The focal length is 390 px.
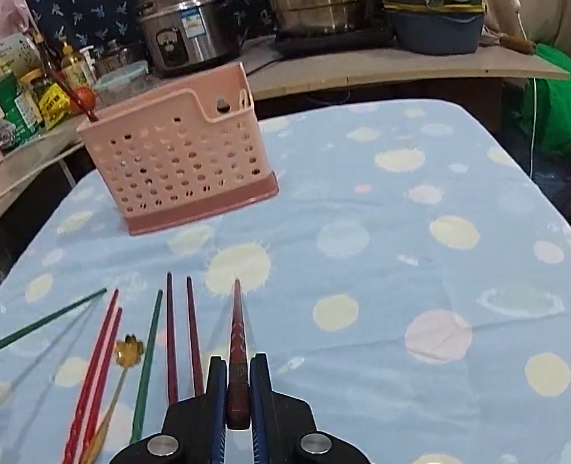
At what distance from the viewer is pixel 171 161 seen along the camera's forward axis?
0.39m

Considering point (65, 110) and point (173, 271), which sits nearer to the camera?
point (173, 271)

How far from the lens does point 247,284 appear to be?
333 millimetres

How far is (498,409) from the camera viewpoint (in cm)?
19.7

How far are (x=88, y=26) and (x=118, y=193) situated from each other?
3.623ft

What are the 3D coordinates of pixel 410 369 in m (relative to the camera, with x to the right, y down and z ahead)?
(0.084, 0.087, 0.235)

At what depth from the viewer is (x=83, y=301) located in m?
0.36

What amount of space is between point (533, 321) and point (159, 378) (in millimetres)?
285

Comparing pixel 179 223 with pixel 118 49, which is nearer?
pixel 179 223

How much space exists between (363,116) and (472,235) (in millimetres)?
316

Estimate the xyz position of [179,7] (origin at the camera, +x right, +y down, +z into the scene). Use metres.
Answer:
(-0.248, -0.579, 0.845)

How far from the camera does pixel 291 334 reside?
0.918ft

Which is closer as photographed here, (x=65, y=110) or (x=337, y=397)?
(x=337, y=397)

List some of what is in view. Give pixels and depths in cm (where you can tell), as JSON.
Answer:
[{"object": "dark red chopstick", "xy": [238, 335]}, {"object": "rice cooker", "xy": [186, 27], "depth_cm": 87.2}]

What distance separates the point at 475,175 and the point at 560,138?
62.3 cm

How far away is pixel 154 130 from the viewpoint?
0.37 meters

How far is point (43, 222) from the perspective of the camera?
737mm

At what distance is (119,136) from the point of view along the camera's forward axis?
0.37 m
